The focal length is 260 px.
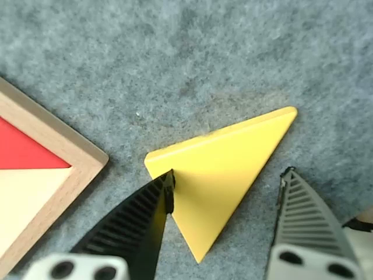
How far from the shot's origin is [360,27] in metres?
0.097

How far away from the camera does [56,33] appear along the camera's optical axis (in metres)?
0.101

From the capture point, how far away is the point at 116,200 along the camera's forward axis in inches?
5.38

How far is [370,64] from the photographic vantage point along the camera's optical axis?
0.102 meters

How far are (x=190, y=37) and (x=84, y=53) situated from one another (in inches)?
1.68

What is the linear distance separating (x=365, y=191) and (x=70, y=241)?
6.25 inches

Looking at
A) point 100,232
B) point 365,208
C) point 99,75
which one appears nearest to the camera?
point 100,232

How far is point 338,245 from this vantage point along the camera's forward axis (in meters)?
0.076

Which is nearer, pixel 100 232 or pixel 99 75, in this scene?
pixel 100 232

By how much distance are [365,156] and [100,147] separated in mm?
121

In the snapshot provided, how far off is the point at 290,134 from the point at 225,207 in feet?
0.151

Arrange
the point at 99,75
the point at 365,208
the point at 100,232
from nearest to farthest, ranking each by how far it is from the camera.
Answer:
the point at 100,232
the point at 99,75
the point at 365,208

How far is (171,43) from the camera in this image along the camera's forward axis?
0.333 feet

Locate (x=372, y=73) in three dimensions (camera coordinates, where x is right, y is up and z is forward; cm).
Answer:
(7.3, 2.6, 10.4)

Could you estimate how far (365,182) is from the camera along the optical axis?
12.6 cm

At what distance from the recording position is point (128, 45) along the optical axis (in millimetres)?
102

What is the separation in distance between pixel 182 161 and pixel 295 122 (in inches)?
2.03

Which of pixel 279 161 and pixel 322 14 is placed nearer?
pixel 322 14

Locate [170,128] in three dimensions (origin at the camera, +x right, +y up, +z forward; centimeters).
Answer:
(-0.7, 0.5, 11.7)

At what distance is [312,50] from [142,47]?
0.214 feet

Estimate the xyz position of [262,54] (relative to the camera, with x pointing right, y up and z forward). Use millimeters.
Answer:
(29, 33, 102)

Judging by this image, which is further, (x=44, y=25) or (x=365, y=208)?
(x=365, y=208)

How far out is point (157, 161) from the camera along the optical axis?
119 millimetres
